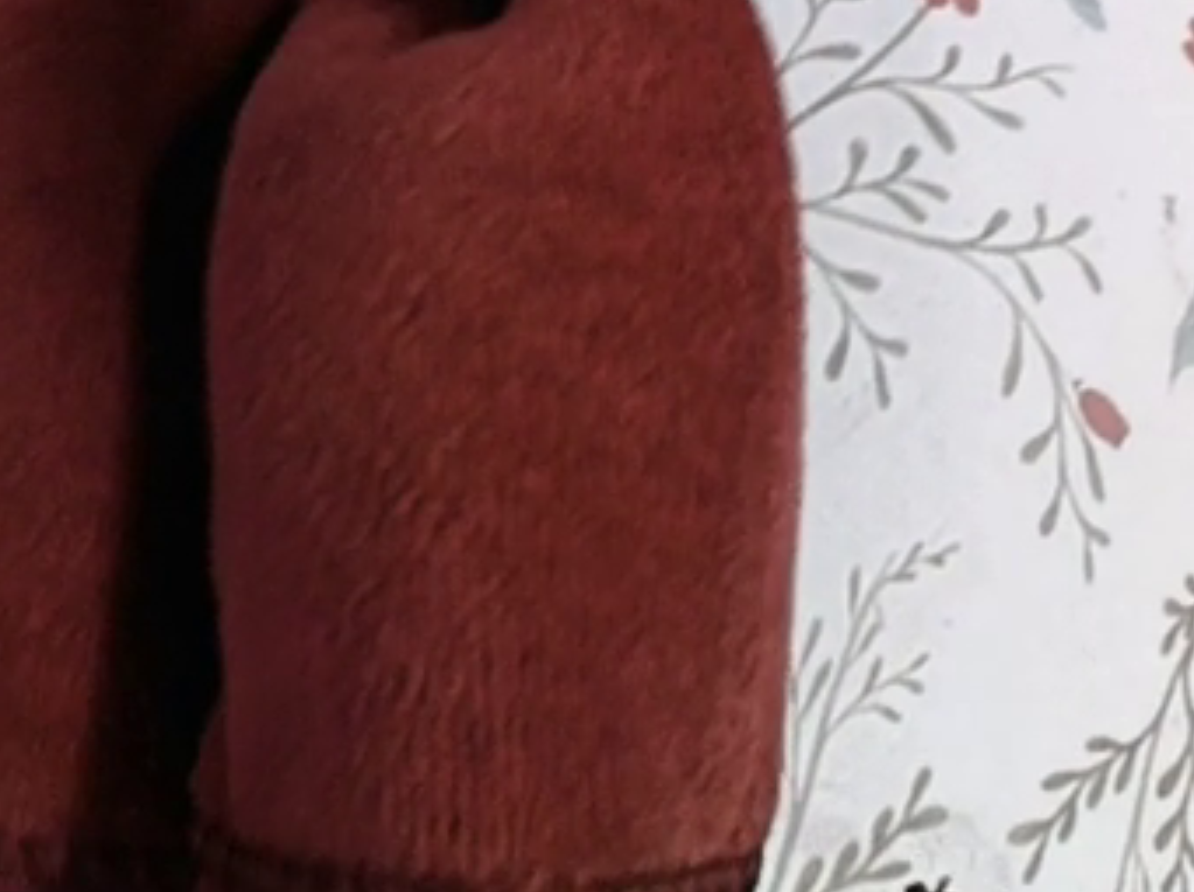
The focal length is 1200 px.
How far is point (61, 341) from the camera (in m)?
0.119
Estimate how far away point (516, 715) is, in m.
0.078
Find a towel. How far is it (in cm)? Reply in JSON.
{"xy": [505, 267], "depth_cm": 8.9}
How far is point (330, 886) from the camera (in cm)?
7.7
